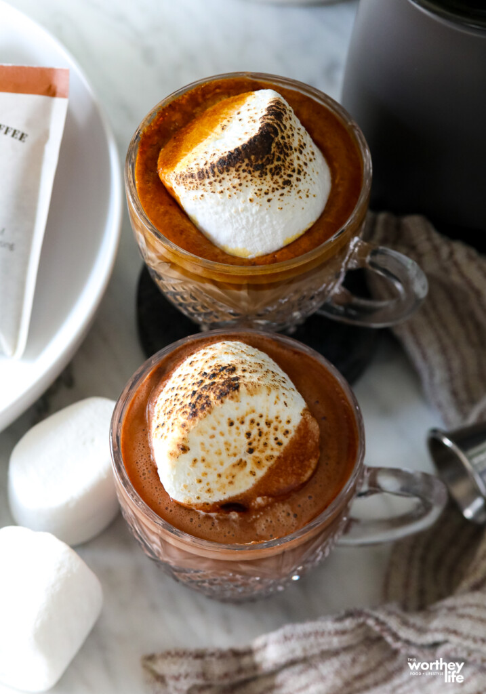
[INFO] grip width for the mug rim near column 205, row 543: 3.2 inches.
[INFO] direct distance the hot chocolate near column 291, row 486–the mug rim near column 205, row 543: 1.3 inches.
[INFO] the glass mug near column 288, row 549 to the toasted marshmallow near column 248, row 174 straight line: 4.9 inches.
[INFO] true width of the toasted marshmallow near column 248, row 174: 2.0 inches.
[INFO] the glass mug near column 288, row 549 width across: 4.2 inches.
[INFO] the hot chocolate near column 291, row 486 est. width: 3.0 inches.
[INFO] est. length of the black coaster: 3.9 inches.
